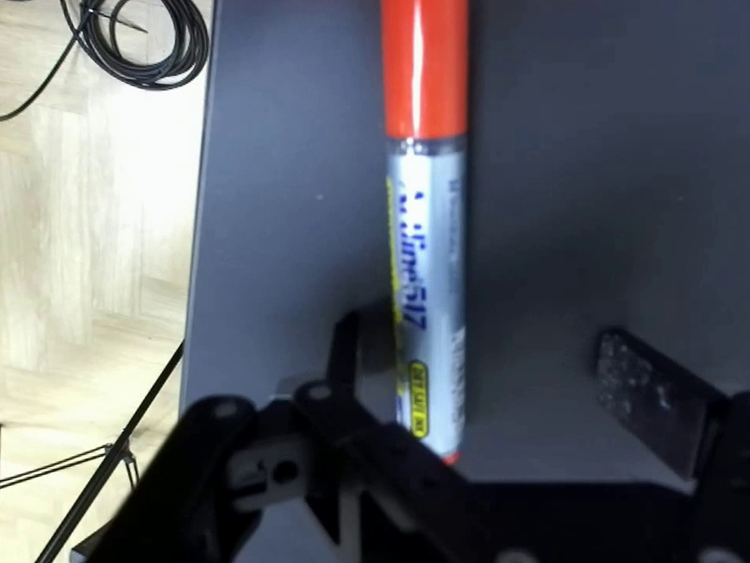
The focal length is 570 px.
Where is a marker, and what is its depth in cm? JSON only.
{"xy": [424, 24], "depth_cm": 11.8}
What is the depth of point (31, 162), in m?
0.93
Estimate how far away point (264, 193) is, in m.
0.15
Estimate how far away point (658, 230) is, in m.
0.15
